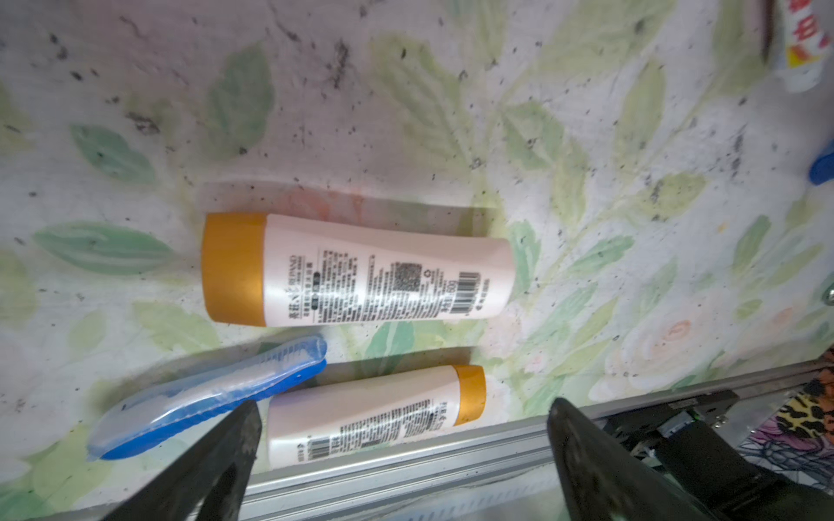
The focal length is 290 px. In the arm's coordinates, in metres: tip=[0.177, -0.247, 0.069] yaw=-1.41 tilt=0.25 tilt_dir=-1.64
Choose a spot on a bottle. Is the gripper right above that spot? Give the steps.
Bottle: pixel (288, 270)
Spot straight below the gripper: (379, 299)
Gap right in the image ≈ -0.033 m
Gap up in the image ≈ 0.037 m
Image right, in the arm's axes = (cos(yaw), sin(yaw)) = (cos(-1.41), sin(-1.41)) = (0.160, -0.987)
Image up, in the arm's axes = (-sin(yaw), cos(yaw)) = (0.987, 0.160)
Move = gap right × image right + gap up × image up = -0.033 × (0.160, -0.987) + 0.037 × (0.987, 0.160) = (0.031, 0.038) m
Target = tip + move = (0.177, -0.247) + (0.031, 0.038) = (0.208, -0.209) m
Distance to move = √(0.031² + 0.038²) = 0.049 m
Lined up (within 0.02 m)? 0.049 ≥ 0.02, so no
